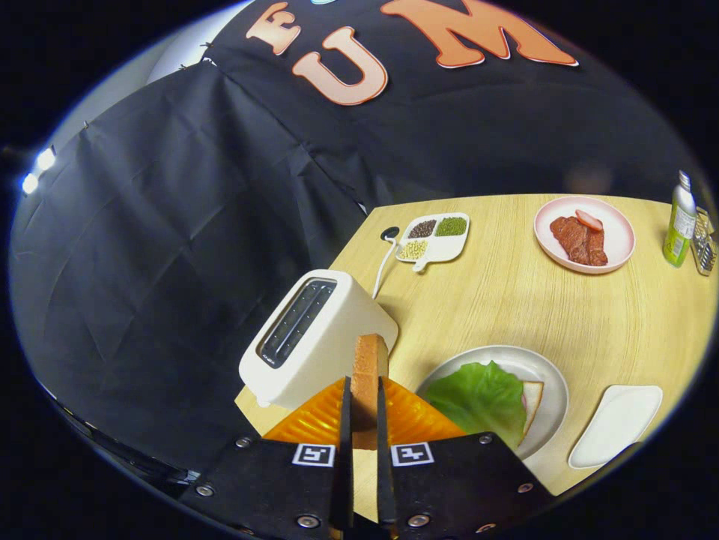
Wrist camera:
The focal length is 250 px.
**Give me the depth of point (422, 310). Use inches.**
about 16.5 inches

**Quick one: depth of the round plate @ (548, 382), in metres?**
about 0.195 metres

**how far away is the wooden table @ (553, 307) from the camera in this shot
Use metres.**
about 0.272 metres

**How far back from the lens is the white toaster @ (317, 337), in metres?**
about 0.264 metres

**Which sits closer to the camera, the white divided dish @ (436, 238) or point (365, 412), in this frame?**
point (365, 412)

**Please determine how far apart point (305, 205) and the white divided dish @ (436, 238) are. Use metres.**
about 0.651 metres

